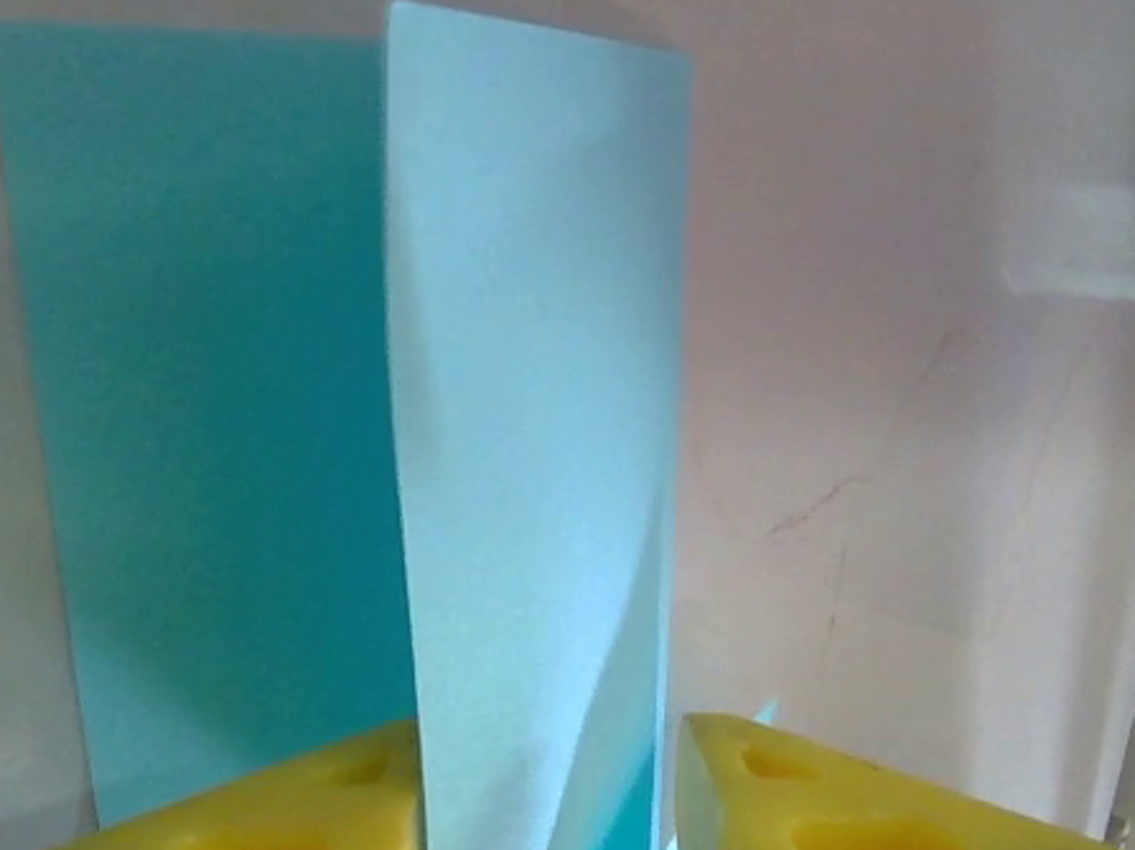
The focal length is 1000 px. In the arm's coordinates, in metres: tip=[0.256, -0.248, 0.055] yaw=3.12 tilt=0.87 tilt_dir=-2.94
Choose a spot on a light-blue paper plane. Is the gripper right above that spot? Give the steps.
Light-blue paper plane: at (352, 291)
Spot straight below the gripper: (549, 757)
Error right in the image ≈ 0.008 m (as if seen from straight overhead; perspective puts the point's pixel left of the landing spot)
Error up in the image ≈ 0.040 m
Image right, in the arm's axes = (cos(yaw), sin(yaw)) = (cos(3.12), sin(3.12)) = (-1.000, 0.022)
Image up, in the arm's axes = (-sin(yaw), cos(yaw)) = (-0.022, -1.000)
Move = error right × image right + error up × image up = 0.008 × (-1.000, 0.022) + 0.040 × (-0.022, -1.000) = (-0.009, -0.040) m
Target = tip + move = (0.256, -0.248) + (-0.009, -0.040) = (0.247, -0.288) m
Distance to move = √((-0.009)² + (-0.040)²) = 0.041 m
Lined up (within 0.02 m)? 0.041 ≥ 0.02, so no
